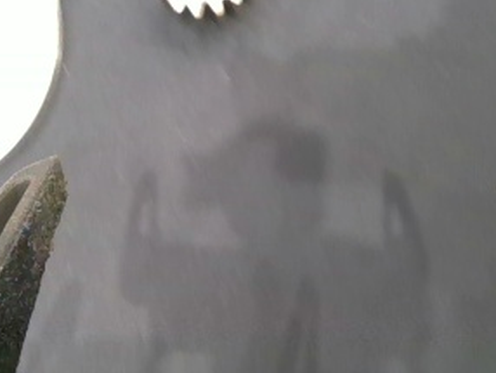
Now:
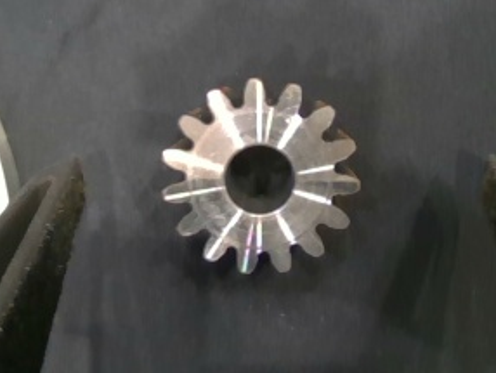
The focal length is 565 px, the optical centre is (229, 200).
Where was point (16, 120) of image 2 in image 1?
out of view
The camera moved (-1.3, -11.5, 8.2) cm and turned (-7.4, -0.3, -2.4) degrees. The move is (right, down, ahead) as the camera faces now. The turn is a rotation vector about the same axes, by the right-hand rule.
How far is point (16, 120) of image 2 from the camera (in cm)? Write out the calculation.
Same point in image 1: out of view, so can't triangulate
Estimated depth ~ 14.7 cm
